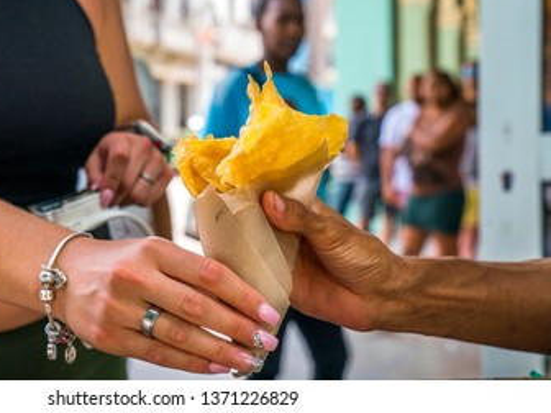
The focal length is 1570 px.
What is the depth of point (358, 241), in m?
1.441
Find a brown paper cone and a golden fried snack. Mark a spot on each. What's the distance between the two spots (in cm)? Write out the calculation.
Brown paper cone: pixel (255, 233), depth ~ 126.9 cm
Golden fried snack: pixel (253, 172), depth ~ 125.1 cm
Difference across the image ~ 4.9 cm
Depth difference = 126.9 - 125.1 = 1.8 cm
Straight-line distance = sqrt(difference across the image**2 + depth difference**2) = sqrt(4.9**2 + 1.8**2) = 5.2 cm
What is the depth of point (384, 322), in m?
1.544
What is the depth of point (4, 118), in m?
1.598
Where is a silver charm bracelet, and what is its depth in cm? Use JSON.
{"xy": [48, 294], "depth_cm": 123.2}
